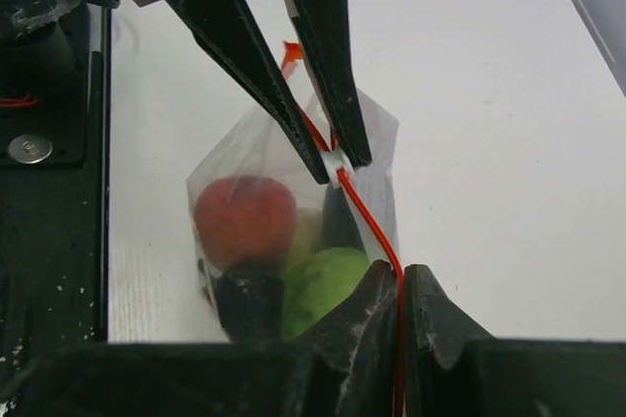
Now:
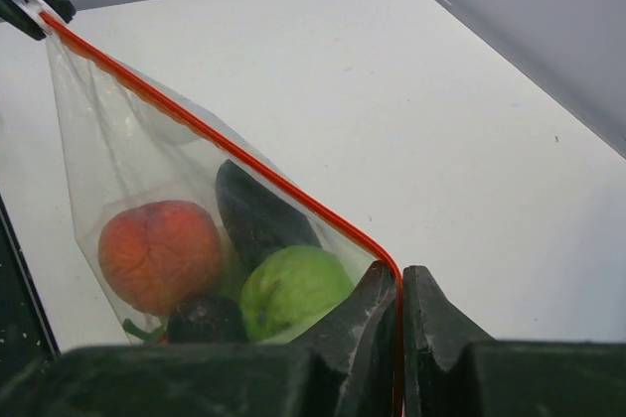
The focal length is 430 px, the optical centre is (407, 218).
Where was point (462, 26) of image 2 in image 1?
[620, 93]
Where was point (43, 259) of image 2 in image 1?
[125, 210]
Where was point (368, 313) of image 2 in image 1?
on the gripper
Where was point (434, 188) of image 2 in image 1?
[534, 276]
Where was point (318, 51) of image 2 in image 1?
[464, 71]
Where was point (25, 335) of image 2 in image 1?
[82, 290]
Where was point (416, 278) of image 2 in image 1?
on the gripper
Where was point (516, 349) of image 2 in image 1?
on the gripper
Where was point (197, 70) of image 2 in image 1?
hidden
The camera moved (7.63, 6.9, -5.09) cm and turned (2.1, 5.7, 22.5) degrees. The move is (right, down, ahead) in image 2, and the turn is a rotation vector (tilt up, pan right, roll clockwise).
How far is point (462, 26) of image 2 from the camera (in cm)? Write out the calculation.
Match in image 1: (620, 93)
Lens distortion: small
Corrected for the turn = (620, 93) rotated by (-2.1, -5.7, -22.5) degrees = (511, 54)
Shift in x = 511 - 462 = 49 px
Pixels from centre = 511 - 407 = 104 px
Depth = (focal length × move right - pixels from centre × move ahead) / shift = (430 × 7.63 - 104 × (-5.09)) / 49 = (3280.9 - (-529.36)) / 49 = 3810.26 / 49 = 77.8 cm
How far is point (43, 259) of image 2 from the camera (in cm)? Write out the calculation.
Match in image 1: (125, 210)
Lens distortion: too large to triangulate
Depth by eye ≈ 39.4 cm
